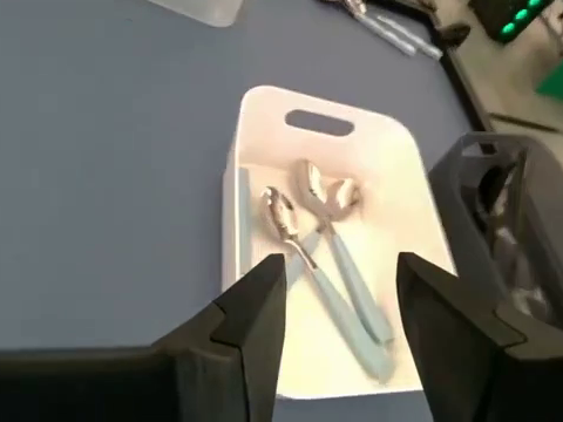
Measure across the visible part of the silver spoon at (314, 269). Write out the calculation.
Actual size ≈ 15.9 cm
Edges: (265, 192), (386, 380)
Apparent size = sqrt((386 - 265)^2 + (380 - 192)^2) = 224 px
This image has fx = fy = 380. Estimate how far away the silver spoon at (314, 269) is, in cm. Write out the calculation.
Depth = focal length * actual size / apparent size = 380 * 15.9 / 224 = 27.0 cm
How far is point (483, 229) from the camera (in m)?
0.381
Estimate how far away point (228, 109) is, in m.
0.350
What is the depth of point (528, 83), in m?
2.815
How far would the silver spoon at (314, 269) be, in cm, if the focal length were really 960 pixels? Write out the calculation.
Depth = focal length * actual size / apparent size = 960 * 15.9 / 224 = 68.1 cm
